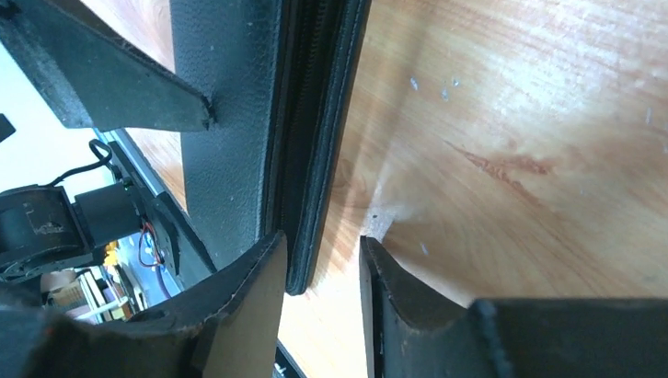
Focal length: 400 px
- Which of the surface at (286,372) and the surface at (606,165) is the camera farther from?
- The surface at (286,372)
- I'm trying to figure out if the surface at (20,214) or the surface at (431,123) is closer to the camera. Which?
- The surface at (431,123)
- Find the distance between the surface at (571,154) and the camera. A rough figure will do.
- 87 mm
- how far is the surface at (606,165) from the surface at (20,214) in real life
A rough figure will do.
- 461 mm
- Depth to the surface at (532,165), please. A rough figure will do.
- 94 mm
